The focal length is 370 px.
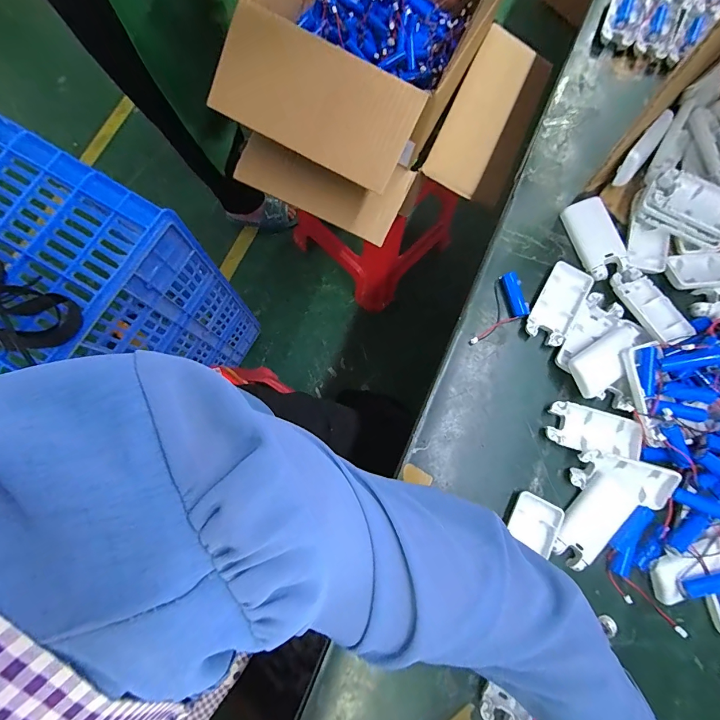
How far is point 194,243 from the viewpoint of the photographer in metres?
0.620

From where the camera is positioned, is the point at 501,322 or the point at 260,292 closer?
the point at 501,322

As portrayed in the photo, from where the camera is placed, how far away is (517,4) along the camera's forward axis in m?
1.319

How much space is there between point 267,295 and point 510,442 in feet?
3.113

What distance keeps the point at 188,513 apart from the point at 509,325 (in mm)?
383

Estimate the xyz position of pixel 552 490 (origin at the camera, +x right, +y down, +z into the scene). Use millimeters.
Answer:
(196, 132, 380)

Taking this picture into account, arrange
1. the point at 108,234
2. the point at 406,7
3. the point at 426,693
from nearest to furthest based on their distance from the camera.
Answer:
the point at 426,693, the point at 108,234, the point at 406,7

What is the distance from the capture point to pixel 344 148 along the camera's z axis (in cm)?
50.9

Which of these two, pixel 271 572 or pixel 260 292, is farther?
pixel 260 292

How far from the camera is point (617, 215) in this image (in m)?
0.434

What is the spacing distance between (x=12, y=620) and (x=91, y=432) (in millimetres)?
57

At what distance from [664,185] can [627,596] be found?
416 mm

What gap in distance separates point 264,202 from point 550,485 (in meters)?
1.111

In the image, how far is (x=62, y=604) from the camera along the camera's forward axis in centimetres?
11.0

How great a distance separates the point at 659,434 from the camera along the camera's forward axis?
1.204 feet

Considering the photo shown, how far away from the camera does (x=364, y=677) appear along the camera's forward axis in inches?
13.51

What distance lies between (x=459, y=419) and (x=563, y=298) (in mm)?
179

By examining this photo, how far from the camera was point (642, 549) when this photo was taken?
14.49 inches

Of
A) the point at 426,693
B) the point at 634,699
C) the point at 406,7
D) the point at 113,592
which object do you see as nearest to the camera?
the point at 113,592

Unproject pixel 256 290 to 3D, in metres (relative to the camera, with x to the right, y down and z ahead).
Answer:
(-0.327, -0.220, 1.177)

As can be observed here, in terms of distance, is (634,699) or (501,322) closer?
(634,699)

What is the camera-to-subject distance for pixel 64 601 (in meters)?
0.110

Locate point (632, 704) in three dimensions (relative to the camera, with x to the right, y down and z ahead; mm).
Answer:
(147, 186, 201)
